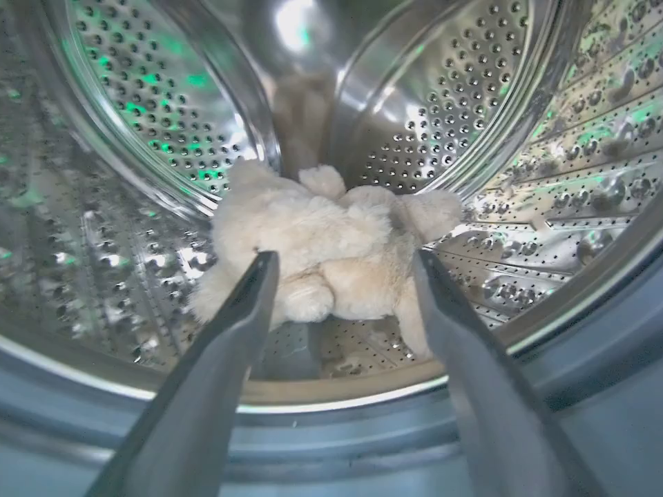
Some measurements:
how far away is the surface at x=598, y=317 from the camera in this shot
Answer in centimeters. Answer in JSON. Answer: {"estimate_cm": 11.9}
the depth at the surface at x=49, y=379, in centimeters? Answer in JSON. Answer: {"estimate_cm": 15.1}
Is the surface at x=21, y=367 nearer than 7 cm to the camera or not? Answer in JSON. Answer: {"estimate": false}
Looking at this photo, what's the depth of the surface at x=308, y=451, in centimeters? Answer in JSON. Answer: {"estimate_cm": 15.6}
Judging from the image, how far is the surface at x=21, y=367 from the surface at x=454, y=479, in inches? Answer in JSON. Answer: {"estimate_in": 7.3}
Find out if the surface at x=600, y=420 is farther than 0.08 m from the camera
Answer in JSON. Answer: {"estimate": true}
